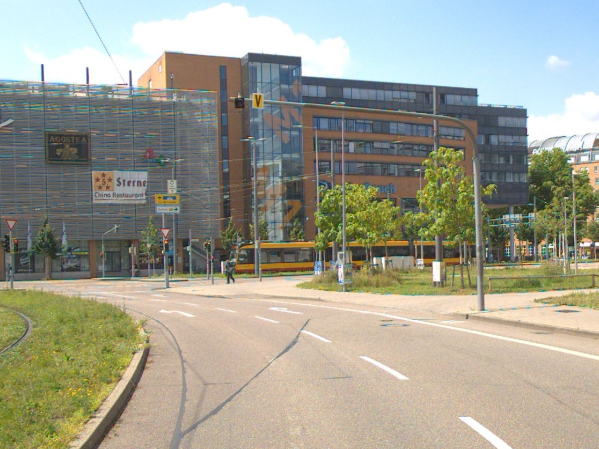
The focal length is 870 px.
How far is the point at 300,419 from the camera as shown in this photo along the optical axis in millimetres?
8731

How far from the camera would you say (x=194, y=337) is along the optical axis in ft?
63.9

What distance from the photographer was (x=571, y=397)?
9.57m

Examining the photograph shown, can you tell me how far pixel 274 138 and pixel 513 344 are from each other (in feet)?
32.7

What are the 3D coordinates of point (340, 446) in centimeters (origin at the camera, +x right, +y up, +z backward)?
(35, -181, -734)

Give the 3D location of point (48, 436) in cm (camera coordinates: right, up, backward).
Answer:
(-209, -169, -743)

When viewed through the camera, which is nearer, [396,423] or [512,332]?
[396,423]

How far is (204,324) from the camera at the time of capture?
23.9 metres

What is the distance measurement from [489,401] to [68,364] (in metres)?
6.71

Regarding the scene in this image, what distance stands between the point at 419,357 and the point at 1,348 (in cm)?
788

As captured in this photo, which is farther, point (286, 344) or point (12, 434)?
point (286, 344)

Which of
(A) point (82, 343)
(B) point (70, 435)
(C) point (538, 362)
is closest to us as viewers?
(B) point (70, 435)

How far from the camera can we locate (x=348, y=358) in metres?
14.4

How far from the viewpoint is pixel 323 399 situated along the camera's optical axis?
10.1 metres

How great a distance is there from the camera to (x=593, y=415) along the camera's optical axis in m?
8.42

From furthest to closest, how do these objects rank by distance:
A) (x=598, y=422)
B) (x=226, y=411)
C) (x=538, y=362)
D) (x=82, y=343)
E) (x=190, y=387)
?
(x=82, y=343)
(x=538, y=362)
(x=190, y=387)
(x=226, y=411)
(x=598, y=422)

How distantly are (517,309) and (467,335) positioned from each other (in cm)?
604

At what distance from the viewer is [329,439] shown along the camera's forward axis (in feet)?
25.1

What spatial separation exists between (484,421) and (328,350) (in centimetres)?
791

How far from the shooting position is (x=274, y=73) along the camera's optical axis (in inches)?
928

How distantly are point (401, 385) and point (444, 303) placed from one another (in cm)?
1908

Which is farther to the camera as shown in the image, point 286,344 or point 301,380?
point 286,344

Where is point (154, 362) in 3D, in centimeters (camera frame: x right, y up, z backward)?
(-233, -213, -1423)
